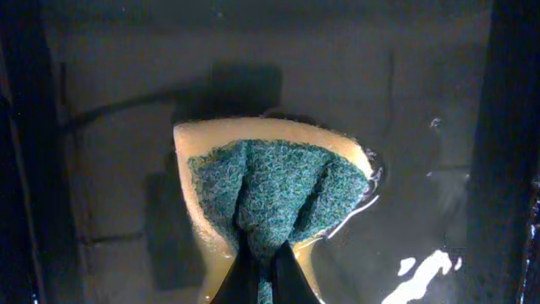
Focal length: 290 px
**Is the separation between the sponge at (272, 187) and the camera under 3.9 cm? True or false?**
False

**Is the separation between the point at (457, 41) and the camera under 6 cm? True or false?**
False

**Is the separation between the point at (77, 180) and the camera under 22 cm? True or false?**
True

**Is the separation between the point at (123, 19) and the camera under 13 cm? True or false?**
True

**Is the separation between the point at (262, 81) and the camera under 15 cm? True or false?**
True

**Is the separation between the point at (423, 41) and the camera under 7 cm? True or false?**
False

